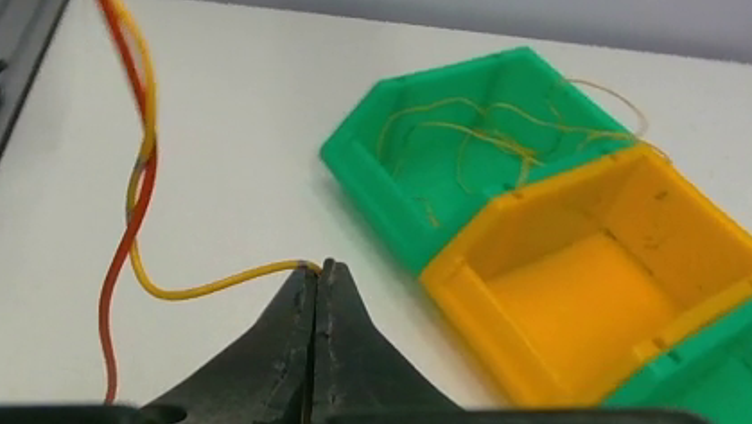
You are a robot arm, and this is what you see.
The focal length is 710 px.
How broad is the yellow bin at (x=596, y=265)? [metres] 0.121 metres
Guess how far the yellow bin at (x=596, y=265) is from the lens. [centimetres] 49.6 centimetres
